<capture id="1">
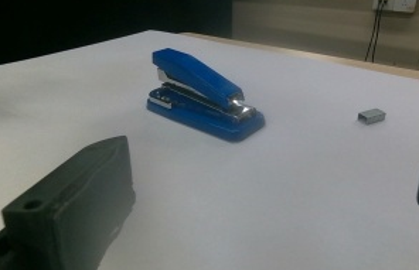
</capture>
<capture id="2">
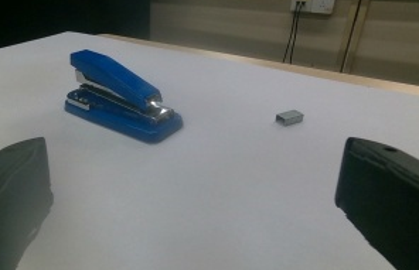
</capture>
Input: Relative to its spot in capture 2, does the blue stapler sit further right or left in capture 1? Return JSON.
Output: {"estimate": "right"}
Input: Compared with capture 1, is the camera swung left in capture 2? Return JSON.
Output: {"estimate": "no"}
